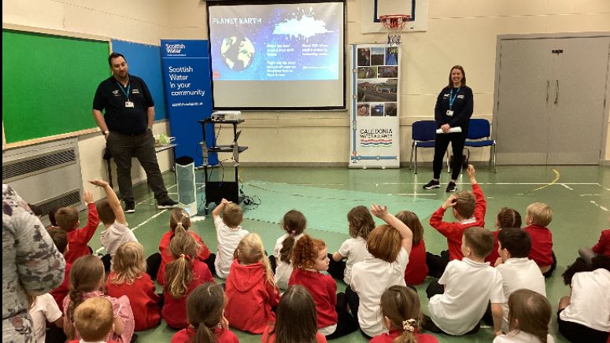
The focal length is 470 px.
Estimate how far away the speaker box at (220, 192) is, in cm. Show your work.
Edges: (205, 192), (239, 192)
True size ≈ 37.6 cm
Apparent size = 239 - 205 = 34 px
Depth = focal length · true size / apparent size = 470 · 37.6 / 34 = 519.8 cm
